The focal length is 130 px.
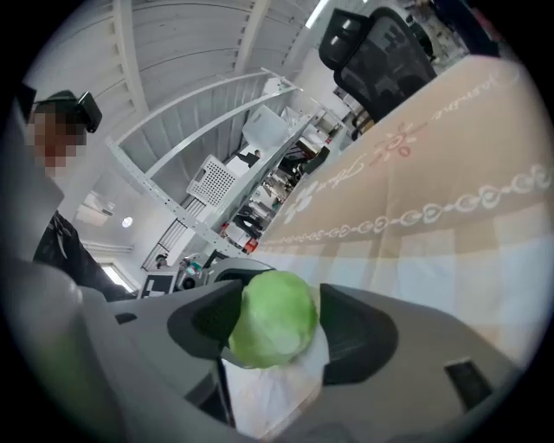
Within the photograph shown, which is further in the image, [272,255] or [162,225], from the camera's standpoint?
[162,225]

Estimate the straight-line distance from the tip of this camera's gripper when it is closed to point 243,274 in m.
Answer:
0.084

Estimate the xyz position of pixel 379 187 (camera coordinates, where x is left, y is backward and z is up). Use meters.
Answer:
(-0.135, -0.146, 0.042)

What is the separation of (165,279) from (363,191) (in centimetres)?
31.2

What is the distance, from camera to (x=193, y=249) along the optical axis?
5.655 m

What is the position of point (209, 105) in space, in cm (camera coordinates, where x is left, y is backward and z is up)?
(67.8, -96.6, 112.2)

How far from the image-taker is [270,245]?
16.55 inches

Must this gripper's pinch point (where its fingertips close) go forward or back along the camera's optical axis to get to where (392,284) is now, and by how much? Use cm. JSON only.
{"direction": "back", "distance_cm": 3.2}

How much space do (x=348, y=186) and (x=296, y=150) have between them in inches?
241.92

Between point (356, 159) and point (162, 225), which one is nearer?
point (356, 159)

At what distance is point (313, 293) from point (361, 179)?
0.628ft

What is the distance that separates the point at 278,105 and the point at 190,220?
1688mm

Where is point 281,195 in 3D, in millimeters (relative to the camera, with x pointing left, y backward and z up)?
(-119, -4277, 787)

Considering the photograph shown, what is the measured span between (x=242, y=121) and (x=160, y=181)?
867mm

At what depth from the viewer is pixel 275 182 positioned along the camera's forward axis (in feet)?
13.823

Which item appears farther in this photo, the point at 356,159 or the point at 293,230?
the point at 293,230

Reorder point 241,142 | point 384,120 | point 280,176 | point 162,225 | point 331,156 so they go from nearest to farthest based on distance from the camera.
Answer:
point 384,120 → point 331,156 → point 241,142 → point 280,176 → point 162,225

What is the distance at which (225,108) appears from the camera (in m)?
1.197

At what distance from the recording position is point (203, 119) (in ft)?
3.435

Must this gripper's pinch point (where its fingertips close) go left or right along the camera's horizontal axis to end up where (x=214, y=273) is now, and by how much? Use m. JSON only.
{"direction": "left", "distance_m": 0.087}

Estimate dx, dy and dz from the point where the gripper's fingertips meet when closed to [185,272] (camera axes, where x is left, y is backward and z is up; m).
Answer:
(0.119, -0.042, -0.021)

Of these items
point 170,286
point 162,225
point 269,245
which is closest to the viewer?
point 170,286

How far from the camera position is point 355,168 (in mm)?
234

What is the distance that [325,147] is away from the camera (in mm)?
1118

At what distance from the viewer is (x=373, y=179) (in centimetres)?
16.5

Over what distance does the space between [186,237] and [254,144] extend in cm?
653.1

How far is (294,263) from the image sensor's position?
0.724 feet
